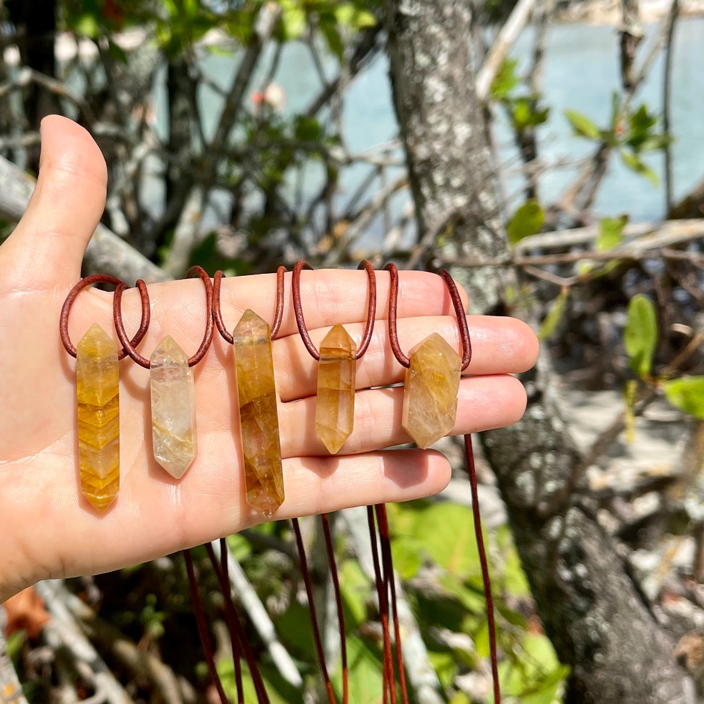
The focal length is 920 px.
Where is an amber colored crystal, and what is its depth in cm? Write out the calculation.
Location: (259, 413)
Opposite edges: (250, 310), (266, 516)
Size in pixels = sqrt((266 - 250)^2 + (516 - 310)^2) = 207 px
True size: about 5.8 cm
Depth = focal length * true size / size in pixels = 920 * 5.8 / 207 = 25.8 cm
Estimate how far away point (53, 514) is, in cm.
26.2
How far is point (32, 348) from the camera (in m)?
0.26
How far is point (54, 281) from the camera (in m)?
0.26
